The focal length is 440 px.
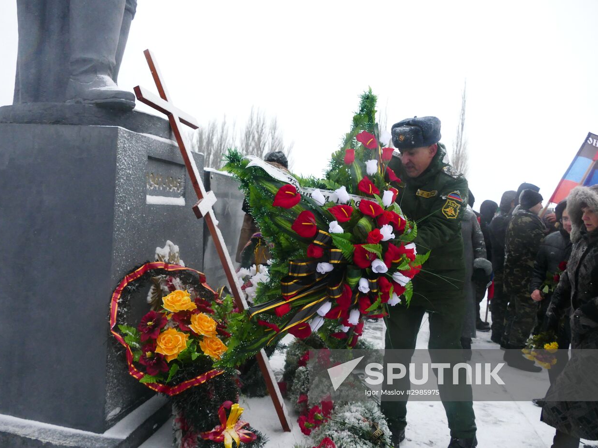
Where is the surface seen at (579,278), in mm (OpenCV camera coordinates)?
(1634, 319, 2610)

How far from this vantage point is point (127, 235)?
232cm

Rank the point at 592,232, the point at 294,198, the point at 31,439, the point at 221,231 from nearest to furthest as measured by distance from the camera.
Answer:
the point at 294,198, the point at 31,439, the point at 592,232, the point at 221,231

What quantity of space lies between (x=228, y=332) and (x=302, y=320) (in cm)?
73

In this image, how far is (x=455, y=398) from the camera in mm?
2536

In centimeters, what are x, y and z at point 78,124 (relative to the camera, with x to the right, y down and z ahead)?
(-126, -57, 246)

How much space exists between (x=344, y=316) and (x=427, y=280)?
96 cm

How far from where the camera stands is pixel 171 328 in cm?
227

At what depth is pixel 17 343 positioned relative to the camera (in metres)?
2.24

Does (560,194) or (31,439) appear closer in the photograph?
(31,439)

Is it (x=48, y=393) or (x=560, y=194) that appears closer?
(x=48, y=393)

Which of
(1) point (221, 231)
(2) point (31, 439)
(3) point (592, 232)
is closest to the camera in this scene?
(2) point (31, 439)

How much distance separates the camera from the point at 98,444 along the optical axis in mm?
2060

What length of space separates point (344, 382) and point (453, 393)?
618mm

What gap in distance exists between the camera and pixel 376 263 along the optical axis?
161 centimetres

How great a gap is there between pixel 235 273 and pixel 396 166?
1.16 meters

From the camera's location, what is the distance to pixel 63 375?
2208mm

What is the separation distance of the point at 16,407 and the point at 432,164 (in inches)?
103

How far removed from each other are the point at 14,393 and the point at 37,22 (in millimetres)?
2223

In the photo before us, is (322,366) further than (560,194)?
No

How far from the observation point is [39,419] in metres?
2.22

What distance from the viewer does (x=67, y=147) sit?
2253mm

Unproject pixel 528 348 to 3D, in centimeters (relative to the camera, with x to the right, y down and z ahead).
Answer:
(178, 97, 348)
